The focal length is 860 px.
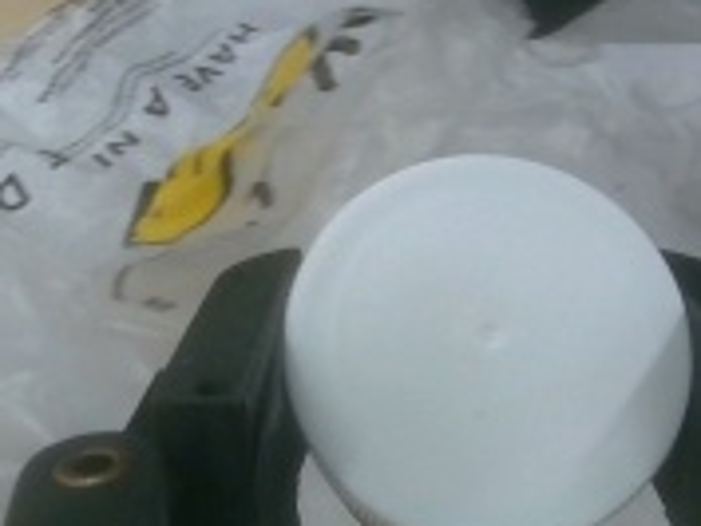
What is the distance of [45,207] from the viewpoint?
1.157ft

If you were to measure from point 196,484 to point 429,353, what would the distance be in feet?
0.078

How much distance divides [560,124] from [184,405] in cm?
34.8

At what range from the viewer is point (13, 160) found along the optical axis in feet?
1.157

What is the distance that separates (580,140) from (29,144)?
0.240 meters

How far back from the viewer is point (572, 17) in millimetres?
220

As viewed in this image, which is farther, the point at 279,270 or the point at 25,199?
the point at 25,199

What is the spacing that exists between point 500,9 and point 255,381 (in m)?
0.161

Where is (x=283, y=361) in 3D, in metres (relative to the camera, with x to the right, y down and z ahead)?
(-0.007, 0.010, 0.085)

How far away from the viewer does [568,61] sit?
1.398 ft

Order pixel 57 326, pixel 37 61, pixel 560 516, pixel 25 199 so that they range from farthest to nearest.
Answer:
1. pixel 37 61
2. pixel 25 199
3. pixel 57 326
4. pixel 560 516

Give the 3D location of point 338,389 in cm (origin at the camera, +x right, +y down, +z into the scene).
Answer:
(-0.1, 1.2, 8.1)

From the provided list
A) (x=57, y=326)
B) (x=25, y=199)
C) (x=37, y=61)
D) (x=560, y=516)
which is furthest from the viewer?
(x=37, y=61)

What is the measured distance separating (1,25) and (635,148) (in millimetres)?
357

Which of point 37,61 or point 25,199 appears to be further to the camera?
point 37,61

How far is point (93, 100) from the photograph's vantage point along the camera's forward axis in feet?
1.287

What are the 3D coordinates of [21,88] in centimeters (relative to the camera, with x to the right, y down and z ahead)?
(-14.5, -7.7, 38.6)

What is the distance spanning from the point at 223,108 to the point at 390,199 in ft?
1.058

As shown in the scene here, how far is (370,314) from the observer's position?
0.081 m

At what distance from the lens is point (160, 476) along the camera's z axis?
0.068m

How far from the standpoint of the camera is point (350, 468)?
0.261 feet

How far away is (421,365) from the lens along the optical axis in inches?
3.14
